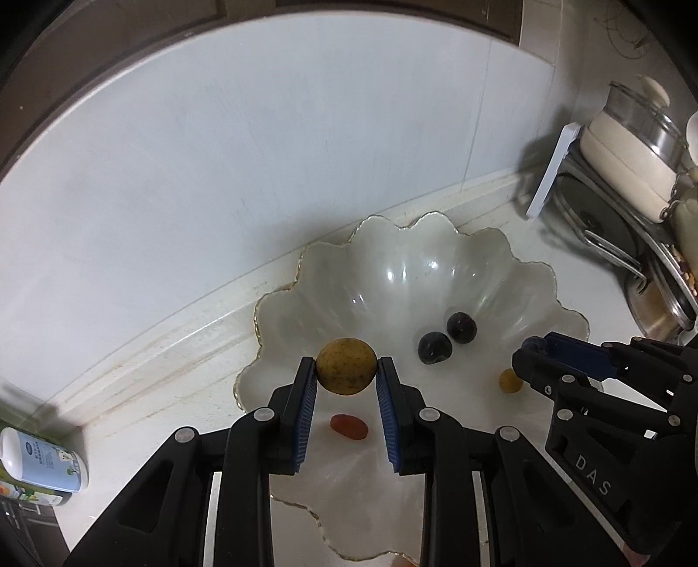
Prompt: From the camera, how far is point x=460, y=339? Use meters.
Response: Depth: 0.224 m.

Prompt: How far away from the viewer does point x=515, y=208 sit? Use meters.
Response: That's 0.355 m.

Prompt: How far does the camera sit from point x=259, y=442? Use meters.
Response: 0.063 m from the camera.

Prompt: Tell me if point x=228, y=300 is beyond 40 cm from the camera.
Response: no

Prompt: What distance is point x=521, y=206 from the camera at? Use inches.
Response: I'd estimate 14.1 in.

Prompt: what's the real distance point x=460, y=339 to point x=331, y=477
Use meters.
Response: I'd say 0.158 m.

